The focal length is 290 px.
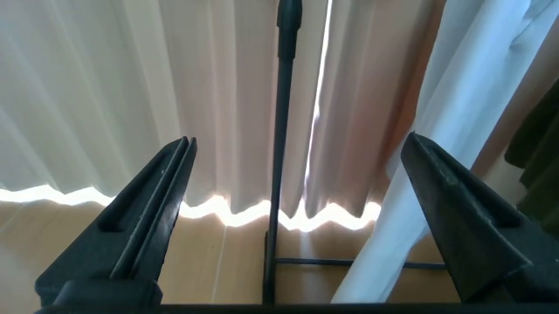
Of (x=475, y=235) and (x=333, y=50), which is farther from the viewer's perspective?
(x=333, y=50)

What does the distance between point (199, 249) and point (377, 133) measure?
75.9 cm

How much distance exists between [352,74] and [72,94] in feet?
2.623

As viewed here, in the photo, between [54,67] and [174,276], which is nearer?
[54,67]

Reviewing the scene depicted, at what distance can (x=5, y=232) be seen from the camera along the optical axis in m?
1.063

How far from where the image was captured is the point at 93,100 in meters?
0.826

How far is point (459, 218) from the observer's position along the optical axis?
11.3cm

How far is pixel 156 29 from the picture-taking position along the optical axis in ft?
2.277

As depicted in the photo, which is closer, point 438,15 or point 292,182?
point 438,15

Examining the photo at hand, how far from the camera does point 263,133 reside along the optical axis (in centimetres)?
90.0

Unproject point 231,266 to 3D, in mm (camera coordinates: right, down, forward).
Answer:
(-163, 402, 1005)

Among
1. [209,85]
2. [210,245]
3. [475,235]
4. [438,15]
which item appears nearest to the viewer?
[475,235]

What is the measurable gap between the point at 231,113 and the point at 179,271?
592 mm

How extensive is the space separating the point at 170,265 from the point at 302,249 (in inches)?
18.79

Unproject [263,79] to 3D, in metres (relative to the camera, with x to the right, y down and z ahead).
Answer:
(-0.036, -0.208, 0.780)

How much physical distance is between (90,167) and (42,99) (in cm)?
27.9

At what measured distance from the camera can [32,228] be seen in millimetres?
1078

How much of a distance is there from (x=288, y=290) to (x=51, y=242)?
2.946ft

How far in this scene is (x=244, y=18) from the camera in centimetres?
65.8

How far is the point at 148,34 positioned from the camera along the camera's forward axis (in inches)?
27.82

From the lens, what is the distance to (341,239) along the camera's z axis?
1060 millimetres

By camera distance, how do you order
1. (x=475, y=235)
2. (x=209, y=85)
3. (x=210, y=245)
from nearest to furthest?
1. (x=475, y=235)
2. (x=209, y=85)
3. (x=210, y=245)

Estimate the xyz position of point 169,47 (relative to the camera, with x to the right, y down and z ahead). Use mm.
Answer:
(-275, -278, 726)
